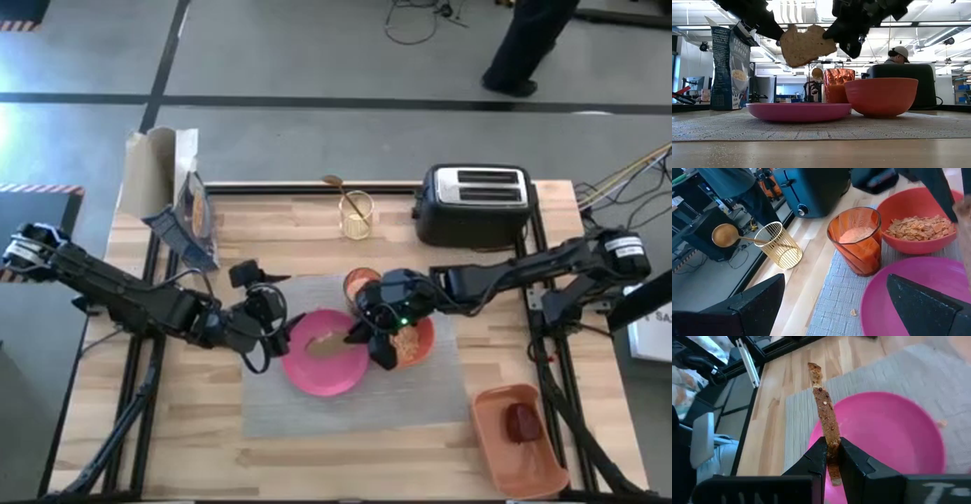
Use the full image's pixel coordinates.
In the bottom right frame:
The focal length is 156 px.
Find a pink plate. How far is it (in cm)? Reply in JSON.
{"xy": [887, 438], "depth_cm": 24.6}
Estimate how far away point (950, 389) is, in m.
0.244
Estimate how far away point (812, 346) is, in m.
0.467
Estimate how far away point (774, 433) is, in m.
0.359
